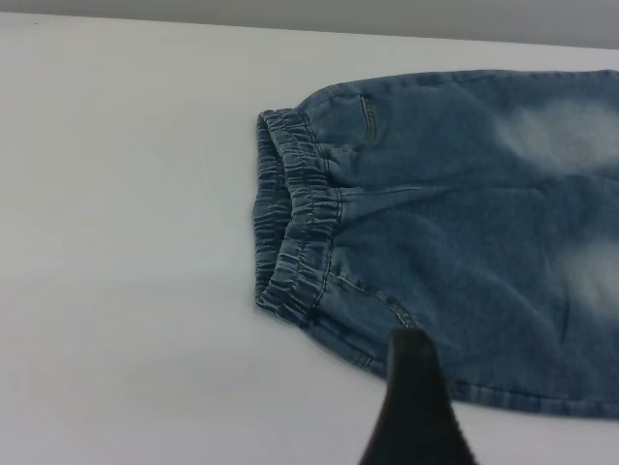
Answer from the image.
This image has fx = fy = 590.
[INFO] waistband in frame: yes
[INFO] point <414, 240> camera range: 52.5 centimetres
